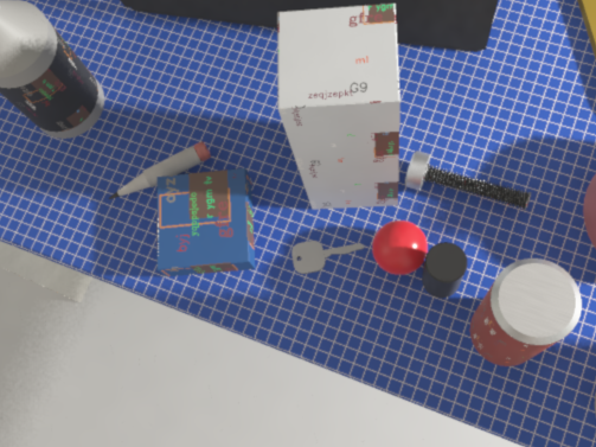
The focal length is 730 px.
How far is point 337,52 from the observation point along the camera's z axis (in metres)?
0.433

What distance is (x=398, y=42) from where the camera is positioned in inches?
25.37

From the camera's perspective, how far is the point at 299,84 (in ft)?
1.412

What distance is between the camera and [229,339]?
146.0 centimetres

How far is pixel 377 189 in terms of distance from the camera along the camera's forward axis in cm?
56.5

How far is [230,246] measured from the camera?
1.917 feet

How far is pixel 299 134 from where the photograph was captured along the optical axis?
0.465m

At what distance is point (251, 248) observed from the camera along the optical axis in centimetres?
59.6

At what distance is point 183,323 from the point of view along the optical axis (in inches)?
58.32
